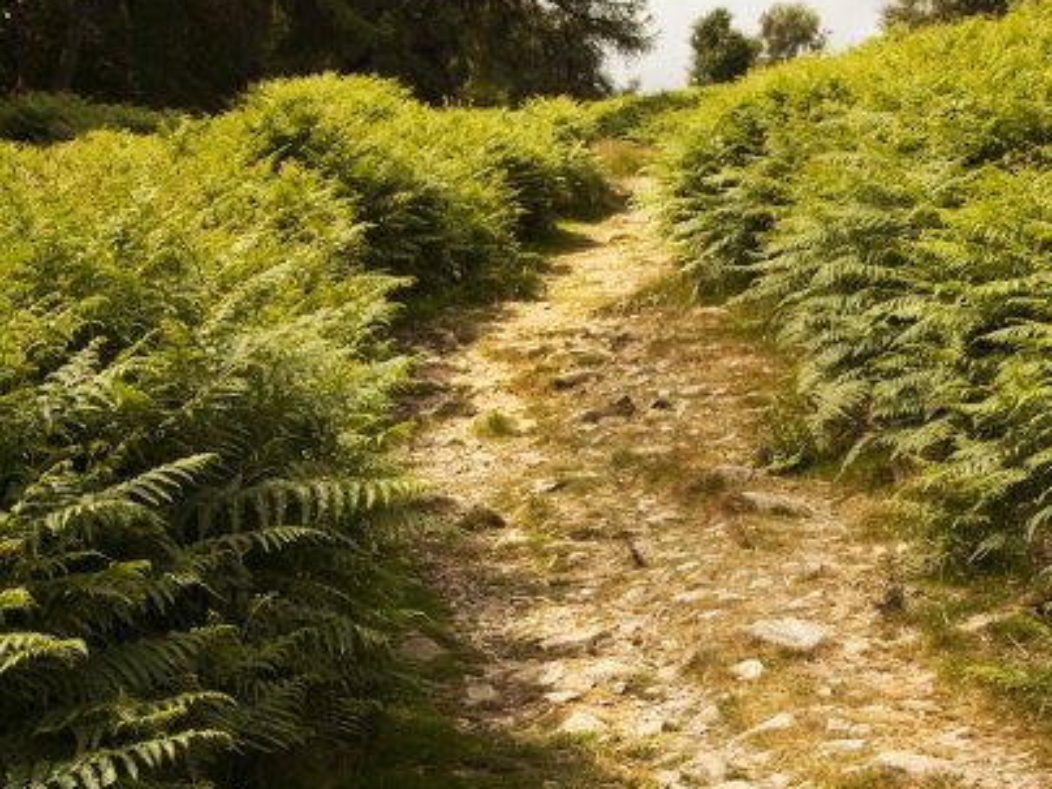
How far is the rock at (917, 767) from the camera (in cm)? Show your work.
Opposite edges: (876, 758), (958, 776)
True size ≈ 38.6 cm
Size in pixels = sqrt((958 - 876)^2 + (776 - 758)^2) = 84 px
Focal length ≈ 1330 px
Distance from the camera = focal length * true size / size in pixels = 1330 * 38.6 / 84 = 611.2 cm
